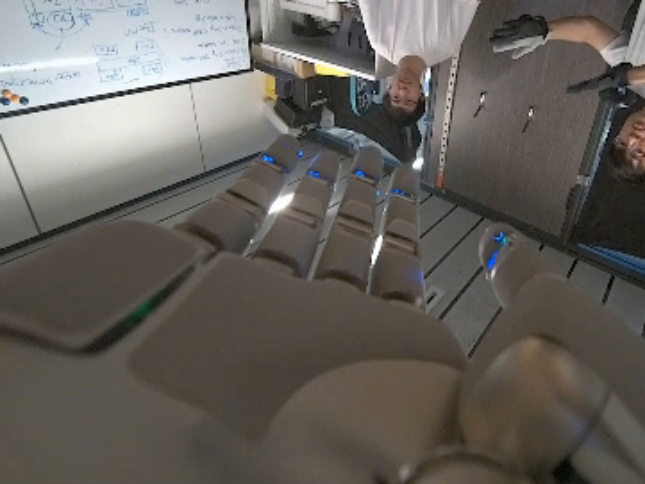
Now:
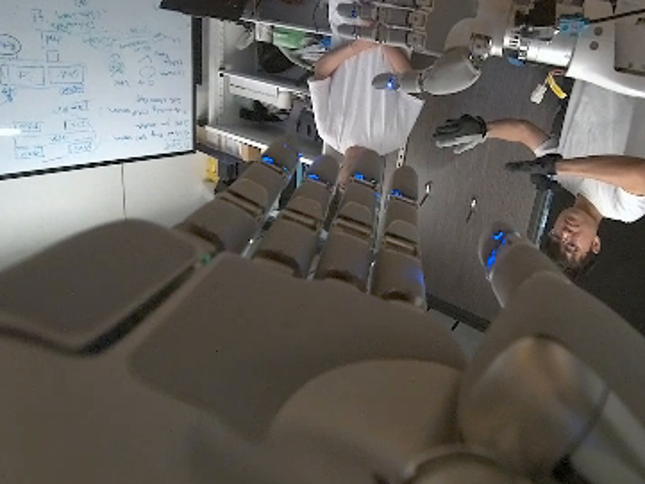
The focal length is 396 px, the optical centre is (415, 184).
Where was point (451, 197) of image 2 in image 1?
[506, 107]
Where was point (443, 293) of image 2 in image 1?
[498, 204]
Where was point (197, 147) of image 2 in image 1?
[254, 65]
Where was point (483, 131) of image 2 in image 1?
[543, 32]
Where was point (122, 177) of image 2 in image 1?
[191, 97]
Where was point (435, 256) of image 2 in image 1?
[488, 168]
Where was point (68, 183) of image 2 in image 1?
[147, 103]
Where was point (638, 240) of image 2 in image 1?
out of view
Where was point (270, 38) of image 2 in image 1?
out of view
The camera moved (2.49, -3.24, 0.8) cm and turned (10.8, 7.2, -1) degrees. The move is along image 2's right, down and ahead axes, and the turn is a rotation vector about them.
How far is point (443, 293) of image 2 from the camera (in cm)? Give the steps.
In image 1: (498, 204)
Lens distortion: small, but non-square pixels can throw off triangulation
Estimated depth ≈ 240.3 cm
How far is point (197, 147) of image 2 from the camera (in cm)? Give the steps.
In image 1: (254, 65)
Lens distortion: small, but non-square pixels can throw off triangulation
Estimated depth ≈ 226.4 cm
